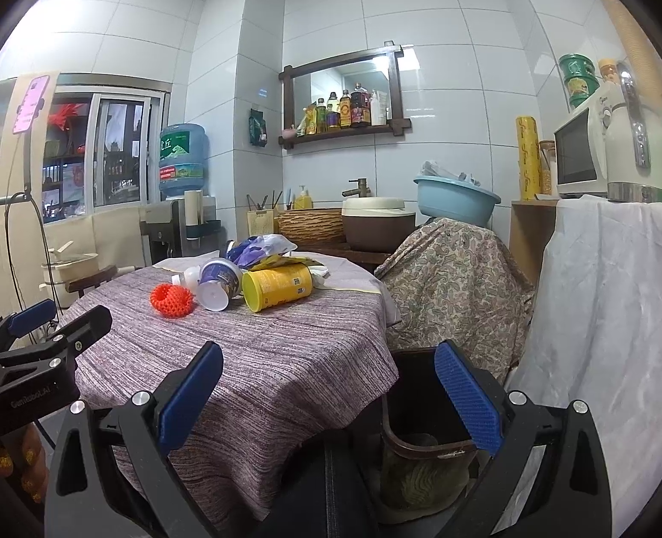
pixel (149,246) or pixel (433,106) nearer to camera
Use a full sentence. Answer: The nearer to the camera, of pixel (149,246) and pixel (433,106), is pixel (433,106).
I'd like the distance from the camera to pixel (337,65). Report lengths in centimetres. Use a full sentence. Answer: Pixel (337,65) appears at a camera distance of 118.4cm.
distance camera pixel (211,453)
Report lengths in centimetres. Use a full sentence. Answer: The camera sees pixel (211,453) at a depth of 23.7cm.
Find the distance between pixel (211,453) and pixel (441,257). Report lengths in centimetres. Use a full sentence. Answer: In the real scene, pixel (211,453) and pixel (441,257) are separated by 78.1cm, point to point.
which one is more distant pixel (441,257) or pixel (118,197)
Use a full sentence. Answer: Of pixel (441,257) and pixel (118,197), the camera is farther from pixel (118,197).
